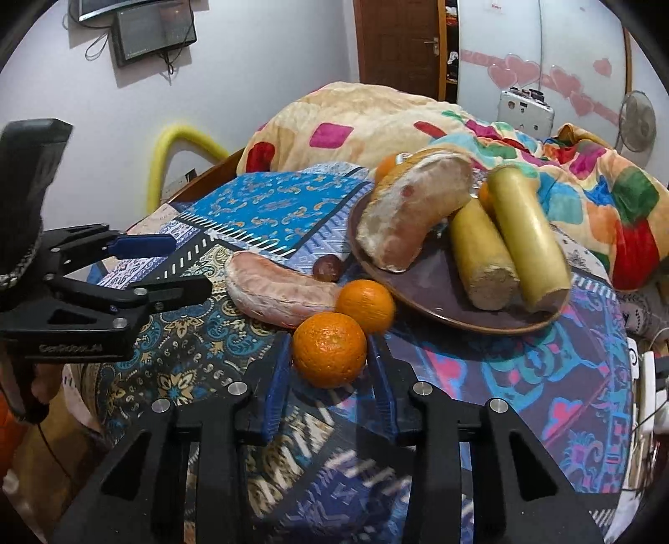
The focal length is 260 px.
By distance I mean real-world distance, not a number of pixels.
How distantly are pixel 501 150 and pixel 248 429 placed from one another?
674 mm

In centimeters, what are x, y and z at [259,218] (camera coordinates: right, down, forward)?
(-6.8, -5.9, 24.9)

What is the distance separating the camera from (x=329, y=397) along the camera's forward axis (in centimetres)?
12.3

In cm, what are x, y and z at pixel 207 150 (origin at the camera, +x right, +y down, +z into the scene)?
(-62.6, -66.3, 113.1)

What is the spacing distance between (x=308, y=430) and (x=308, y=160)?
0.521 meters

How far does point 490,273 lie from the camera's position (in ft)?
0.407

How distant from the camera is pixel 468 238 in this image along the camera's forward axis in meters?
0.149

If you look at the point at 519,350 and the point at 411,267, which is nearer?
the point at 519,350

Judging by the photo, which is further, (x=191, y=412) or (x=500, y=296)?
(x=500, y=296)

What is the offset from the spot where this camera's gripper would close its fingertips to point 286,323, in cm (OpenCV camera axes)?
(-2.4, -1.0, 1.8)

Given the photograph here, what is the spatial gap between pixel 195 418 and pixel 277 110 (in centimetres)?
185.0

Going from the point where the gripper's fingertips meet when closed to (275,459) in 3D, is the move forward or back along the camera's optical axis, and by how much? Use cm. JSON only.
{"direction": "back", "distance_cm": 3.0}

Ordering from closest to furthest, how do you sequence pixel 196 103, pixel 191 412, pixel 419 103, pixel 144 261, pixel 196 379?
pixel 191 412, pixel 196 379, pixel 144 261, pixel 419 103, pixel 196 103

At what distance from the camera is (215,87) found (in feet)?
3.279

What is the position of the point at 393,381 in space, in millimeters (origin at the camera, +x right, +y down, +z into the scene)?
(23, 36, 82)

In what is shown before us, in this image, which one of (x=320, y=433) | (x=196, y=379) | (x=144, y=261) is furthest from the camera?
(x=144, y=261)

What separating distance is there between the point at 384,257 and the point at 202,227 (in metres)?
0.200

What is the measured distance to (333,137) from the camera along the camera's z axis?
0.498 metres

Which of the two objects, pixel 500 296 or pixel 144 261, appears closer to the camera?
pixel 500 296

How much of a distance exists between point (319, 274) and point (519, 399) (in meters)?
0.150

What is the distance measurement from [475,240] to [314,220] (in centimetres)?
14.3

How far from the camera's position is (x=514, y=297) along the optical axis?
0.137m

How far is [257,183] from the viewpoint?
31.1 centimetres

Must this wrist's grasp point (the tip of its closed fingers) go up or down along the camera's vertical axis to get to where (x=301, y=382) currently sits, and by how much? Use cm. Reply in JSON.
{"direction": "down", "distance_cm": 1.9}

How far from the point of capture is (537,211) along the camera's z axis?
12.5 cm

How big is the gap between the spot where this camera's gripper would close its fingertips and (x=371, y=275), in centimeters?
5.0

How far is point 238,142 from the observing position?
1313mm
